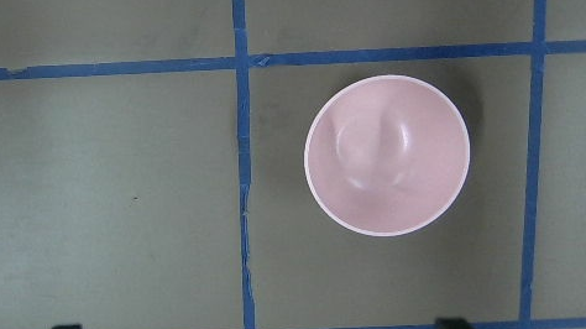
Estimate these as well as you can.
Looking through the camera, the bowl at pixel x=387, y=151 is about 46.3 centimetres away.
The real-world width of the bowl at pixel x=387, y=151 is close to 12.1 centimetres.
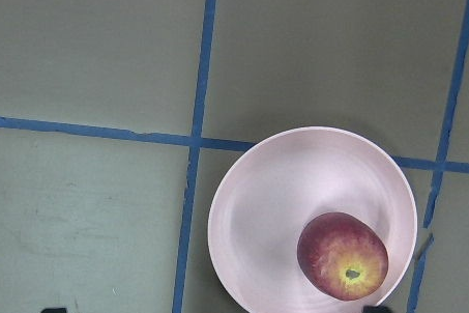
Looking through the camera, the bowl at pixel x=301, y=173 is about 47.0 centimetres away.
The real-world width of the apple at pixel x=341, y=253 is close to 8.2 centimetres.
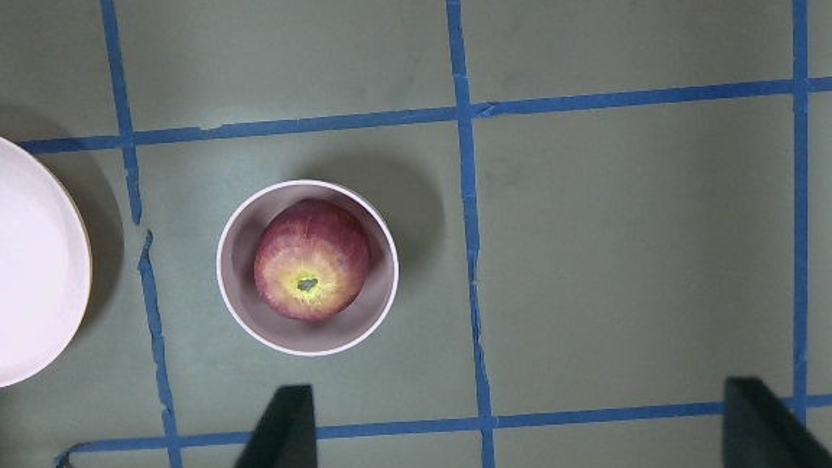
Looking through the camera, the plate at pixel x=46, y=262 is about 49.0 centimetres away.
